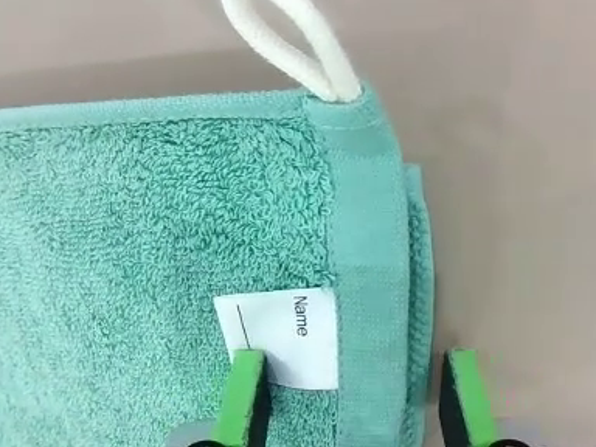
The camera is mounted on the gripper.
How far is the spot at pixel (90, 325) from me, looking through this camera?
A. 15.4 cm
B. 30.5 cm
A.
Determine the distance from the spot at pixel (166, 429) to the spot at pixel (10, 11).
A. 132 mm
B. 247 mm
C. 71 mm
A.
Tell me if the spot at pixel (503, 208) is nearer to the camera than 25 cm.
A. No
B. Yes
B.
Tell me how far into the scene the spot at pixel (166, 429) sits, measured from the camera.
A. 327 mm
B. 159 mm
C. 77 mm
B.
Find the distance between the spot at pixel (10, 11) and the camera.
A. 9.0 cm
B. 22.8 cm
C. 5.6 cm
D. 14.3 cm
D.
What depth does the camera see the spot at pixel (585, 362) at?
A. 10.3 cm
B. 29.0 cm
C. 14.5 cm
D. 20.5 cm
C.
